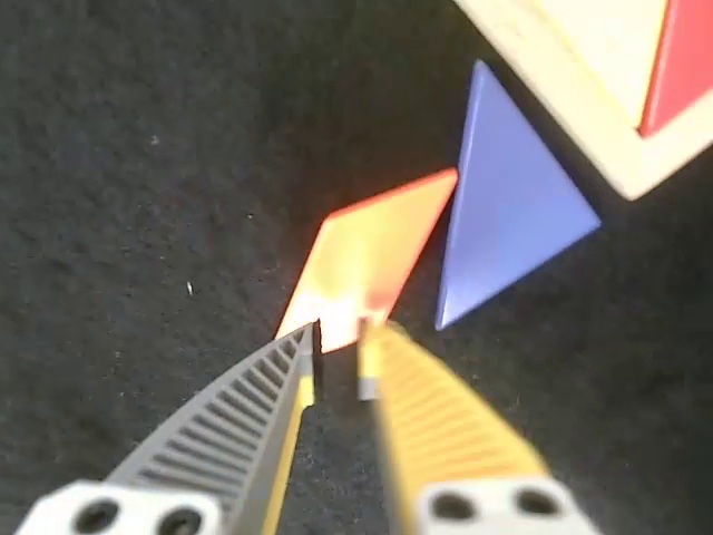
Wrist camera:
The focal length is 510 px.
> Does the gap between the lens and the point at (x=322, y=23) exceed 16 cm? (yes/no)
no
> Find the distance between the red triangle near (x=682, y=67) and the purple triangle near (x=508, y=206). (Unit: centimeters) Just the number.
4.7
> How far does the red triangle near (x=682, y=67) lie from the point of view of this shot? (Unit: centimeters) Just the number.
11.2
